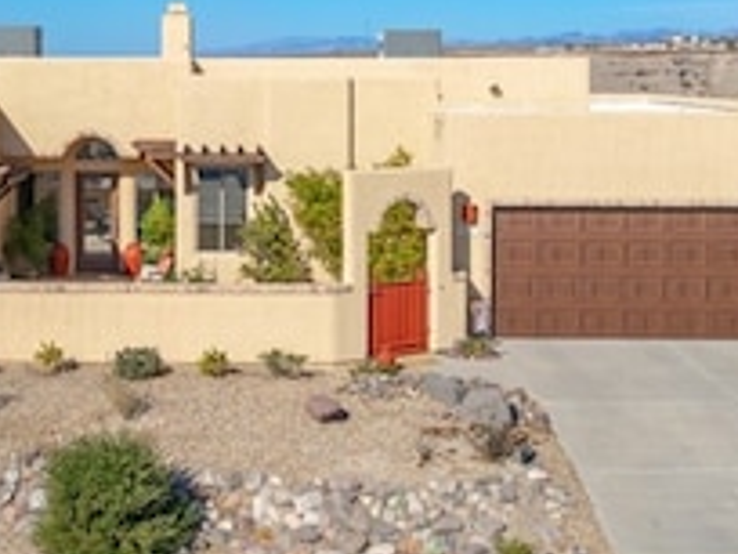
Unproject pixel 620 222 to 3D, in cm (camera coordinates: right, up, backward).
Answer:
(374, 87, -2062)

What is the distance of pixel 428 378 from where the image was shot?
1758 cm

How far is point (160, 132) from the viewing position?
78.1 ft

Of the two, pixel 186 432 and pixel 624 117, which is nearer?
pixel 186 432

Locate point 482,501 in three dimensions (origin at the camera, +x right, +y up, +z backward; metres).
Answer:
(1.13, -2.30, -14.29)

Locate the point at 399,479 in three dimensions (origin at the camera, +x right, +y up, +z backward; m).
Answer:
(0.28, -2.16, -14.65)

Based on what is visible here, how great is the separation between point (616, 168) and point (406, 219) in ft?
11.4

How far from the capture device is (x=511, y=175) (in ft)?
66.8

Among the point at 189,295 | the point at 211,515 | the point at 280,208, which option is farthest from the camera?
the point at 280,208

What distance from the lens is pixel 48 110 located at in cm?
2362

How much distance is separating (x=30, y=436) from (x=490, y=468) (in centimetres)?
529

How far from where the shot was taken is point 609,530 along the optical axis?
14.0m

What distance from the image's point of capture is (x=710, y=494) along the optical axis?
15031 mm

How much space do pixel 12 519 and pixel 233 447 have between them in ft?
8.88

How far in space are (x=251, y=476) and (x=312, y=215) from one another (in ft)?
23.8

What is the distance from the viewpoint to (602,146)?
2033 centimetres

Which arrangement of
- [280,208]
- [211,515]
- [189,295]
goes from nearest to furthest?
1. [211,515]
2. [189,295]
3. [280,208]

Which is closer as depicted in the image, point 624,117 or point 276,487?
point 276,487

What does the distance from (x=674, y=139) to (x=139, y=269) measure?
9.22 meters

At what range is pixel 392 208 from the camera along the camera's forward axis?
19.2 meters

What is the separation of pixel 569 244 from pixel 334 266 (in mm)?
3587

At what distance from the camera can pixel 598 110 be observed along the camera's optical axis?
2336cm

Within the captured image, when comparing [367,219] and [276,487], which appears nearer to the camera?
[276,487]
